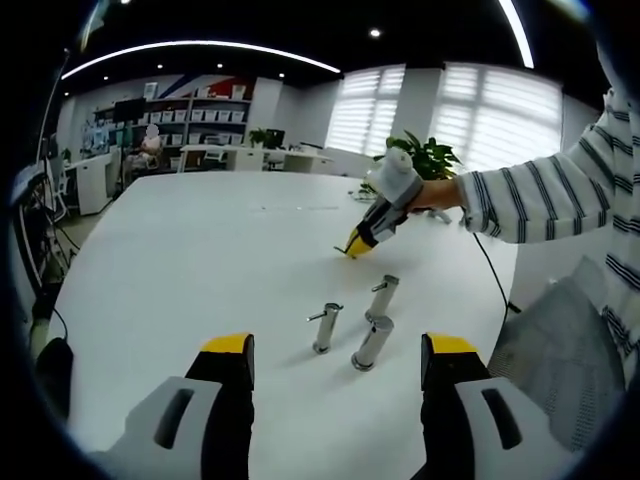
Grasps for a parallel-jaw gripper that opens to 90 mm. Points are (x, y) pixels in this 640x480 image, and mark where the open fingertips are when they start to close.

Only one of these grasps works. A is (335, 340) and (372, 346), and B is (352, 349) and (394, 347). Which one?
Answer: B

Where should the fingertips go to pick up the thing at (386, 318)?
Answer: [[354, 333], [392, 352]]

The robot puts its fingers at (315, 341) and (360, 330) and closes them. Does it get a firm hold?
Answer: No

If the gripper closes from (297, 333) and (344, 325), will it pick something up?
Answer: Yes

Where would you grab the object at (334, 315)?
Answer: [[317, 310], [331, 349]]

